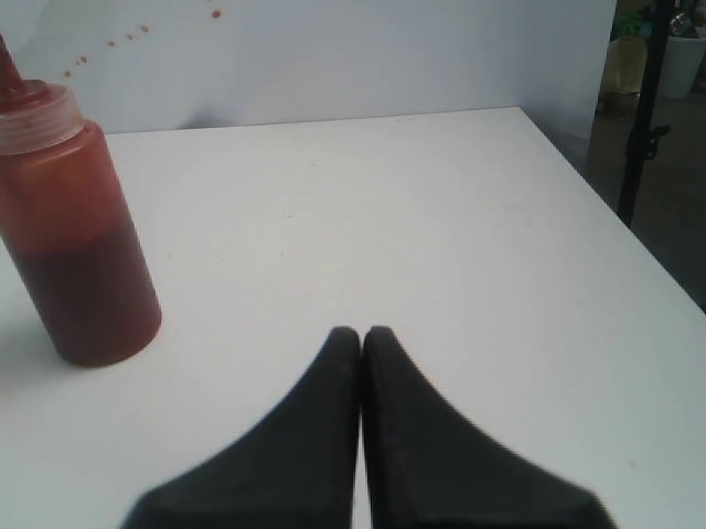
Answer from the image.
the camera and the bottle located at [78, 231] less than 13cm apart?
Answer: No
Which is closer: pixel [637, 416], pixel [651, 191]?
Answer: Pixel [637, 416]
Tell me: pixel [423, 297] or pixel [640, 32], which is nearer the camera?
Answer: Pixel [423, 297]
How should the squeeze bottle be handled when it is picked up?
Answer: It should be grasped gently around its body and kept upright, so that its contents are not squeezed out.
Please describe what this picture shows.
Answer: The picture shows a white surface with a red squeeze bottle standing at the left, a white panel with a few brownish spots behind it, and the dark jaws of a gripper at the bottom.
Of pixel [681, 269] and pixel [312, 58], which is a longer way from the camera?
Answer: Pixel [681, 269]
